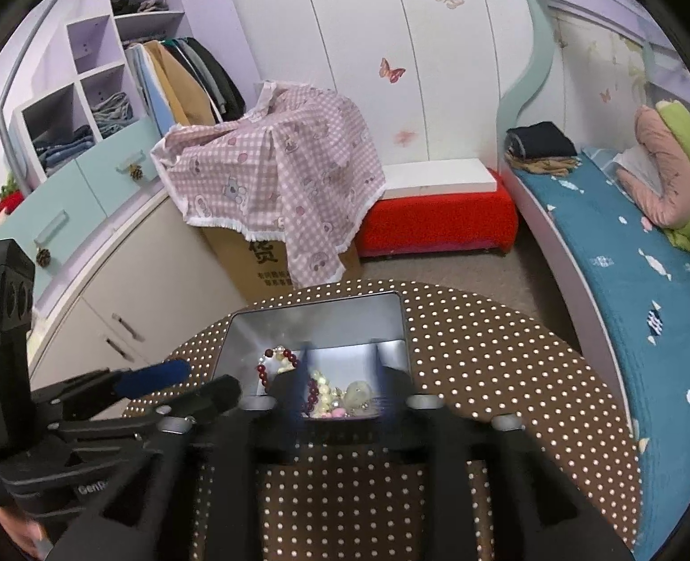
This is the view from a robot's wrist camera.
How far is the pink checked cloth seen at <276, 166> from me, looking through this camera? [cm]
It's about 65.7cm away.
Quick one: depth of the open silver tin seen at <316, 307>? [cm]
Roughly 21.8cm from the viewpoint.
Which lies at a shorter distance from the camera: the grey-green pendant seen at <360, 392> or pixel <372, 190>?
The grey-green pendant seen at <360, 392>.
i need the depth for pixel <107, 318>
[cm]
Approximately 54.3cm.
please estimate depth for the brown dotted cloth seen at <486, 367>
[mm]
The camera is 206mm from the brown dotted cloth seen at <486, 367>.
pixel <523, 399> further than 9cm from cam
yes
